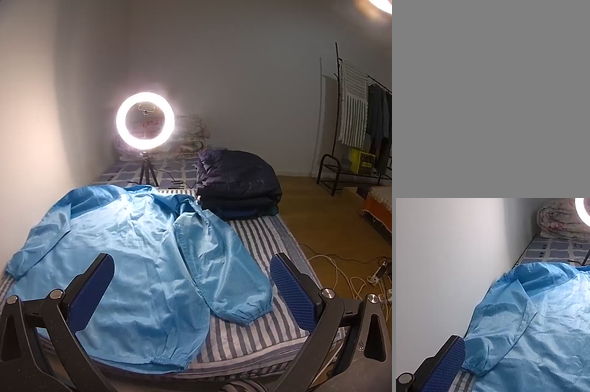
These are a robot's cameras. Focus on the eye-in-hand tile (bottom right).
Give me the range from the camera to point <424, 345>. Use inches. Tell me briefly. -> 18 inches from the camera.
I want to know how far point <553, 271> is from the camera. Use inches. Answer in a sentence. -> The camera is 31 inches from point <553, 271>.
how far is point <453, 387> from point <567, 244> in real life
Use inches. Answer in a sentence. -> It comes to 46 inches.
depth of point <584, 316>
Use inches. Tell me briefly. -> Roughly 23 inches from the viewpoint.
Please report the distance between the lens and point <562, 341>. Use inches. Answer in a sentence. -> Its depth is about 20 inches.
